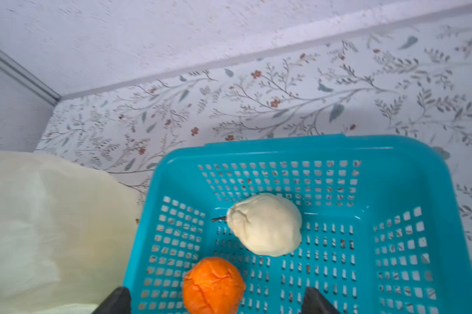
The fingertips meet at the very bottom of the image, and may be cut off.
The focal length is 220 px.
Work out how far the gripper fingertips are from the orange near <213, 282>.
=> About 15.8 centimetres.
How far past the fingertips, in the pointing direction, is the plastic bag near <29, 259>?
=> About 7.5 centimetres.
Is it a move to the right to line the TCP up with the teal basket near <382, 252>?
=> Yes.
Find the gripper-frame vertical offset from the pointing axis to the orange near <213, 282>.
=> Down: 12.0 centimetres.
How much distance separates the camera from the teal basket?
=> About 21.4 centimetres.
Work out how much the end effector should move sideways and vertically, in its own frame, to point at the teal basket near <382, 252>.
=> Right: 16.0 centimetres, down: 7.2 centimetres.
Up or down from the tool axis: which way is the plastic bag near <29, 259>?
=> Down.
